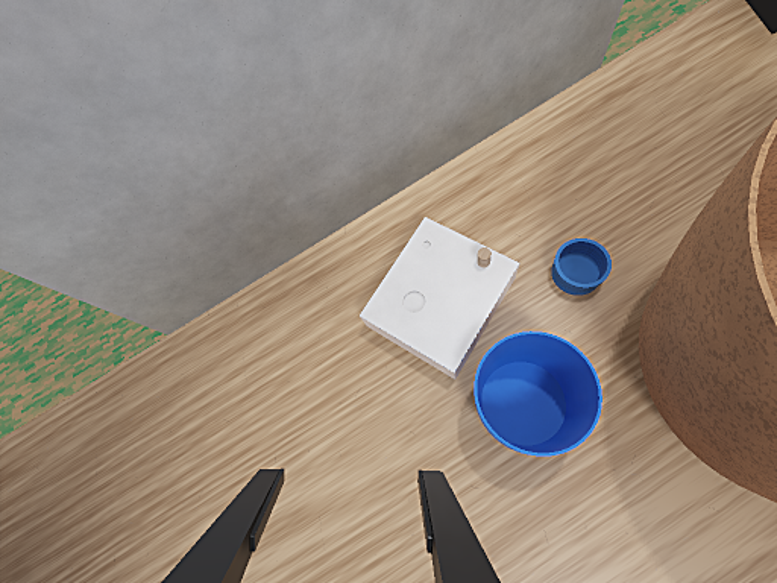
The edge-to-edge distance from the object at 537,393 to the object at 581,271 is 0.065 m.
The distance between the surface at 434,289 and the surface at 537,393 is 0.120 m.
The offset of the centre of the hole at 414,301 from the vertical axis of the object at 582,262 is 0.145 m.
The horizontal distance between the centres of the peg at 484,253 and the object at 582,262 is 0.082 m.
